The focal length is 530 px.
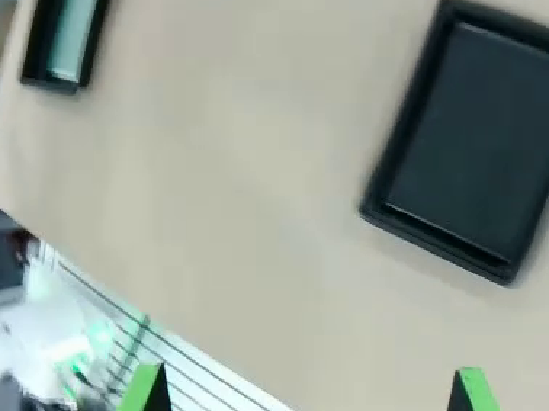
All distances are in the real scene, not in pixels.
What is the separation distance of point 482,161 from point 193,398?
21.57 inches

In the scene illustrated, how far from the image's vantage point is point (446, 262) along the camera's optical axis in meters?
0.41

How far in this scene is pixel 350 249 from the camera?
0.45 meters

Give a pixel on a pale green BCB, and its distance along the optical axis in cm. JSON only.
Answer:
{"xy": [76, 15], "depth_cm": 61.4}

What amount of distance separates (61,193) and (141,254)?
0.533ft

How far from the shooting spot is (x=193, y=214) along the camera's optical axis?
530 mm

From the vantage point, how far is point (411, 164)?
0.41 meters

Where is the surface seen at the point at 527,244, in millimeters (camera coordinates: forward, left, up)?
(347, -185, -27)

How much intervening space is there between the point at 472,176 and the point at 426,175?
0.04 m

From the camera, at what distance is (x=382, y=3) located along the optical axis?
41.9 centimetres

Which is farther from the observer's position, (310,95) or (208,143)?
(208,143)

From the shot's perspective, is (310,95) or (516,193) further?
(310,95)

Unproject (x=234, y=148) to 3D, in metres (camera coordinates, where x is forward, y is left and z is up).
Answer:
(0.502, 0.039, 0.055)

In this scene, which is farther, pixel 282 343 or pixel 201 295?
pixel 201 295

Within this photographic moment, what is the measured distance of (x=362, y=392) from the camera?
0.45 meters

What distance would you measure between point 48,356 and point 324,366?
1.646 ft

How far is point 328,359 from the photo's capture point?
461 millimetres

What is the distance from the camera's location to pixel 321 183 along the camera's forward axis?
45.8cm
